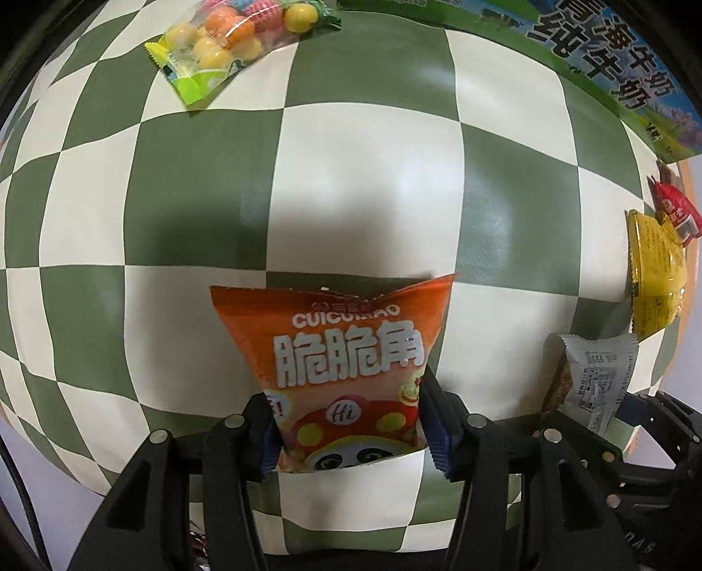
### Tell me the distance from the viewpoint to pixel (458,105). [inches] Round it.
about 4 in

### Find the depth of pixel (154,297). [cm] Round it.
about 10 cm

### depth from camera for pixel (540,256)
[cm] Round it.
about 11 cm

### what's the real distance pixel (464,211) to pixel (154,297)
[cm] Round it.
about 14 cm

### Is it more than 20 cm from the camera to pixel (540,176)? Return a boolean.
false

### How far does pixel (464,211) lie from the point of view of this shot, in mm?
about 100 mm

